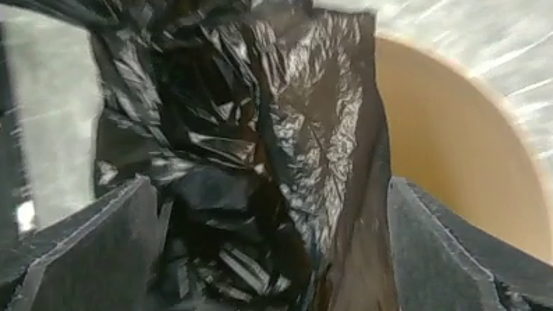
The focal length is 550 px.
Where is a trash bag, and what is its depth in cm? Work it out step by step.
Pixel: (241, 94)
Edges: (94, 176), (389, 160)
Apparent span = √((389 − 94)² + (176 − 160)²) = 295 px
Physical span ≈ 14.9 cm
Depth = focal length × physical span ÷ apparent span = 550 × 14.9 ÷ 295 = 27.8 cm
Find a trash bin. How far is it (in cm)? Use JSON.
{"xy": [457, 142], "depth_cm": 34.6}
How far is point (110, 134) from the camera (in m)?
0.28
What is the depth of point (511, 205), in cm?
31.8
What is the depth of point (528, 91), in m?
0.57
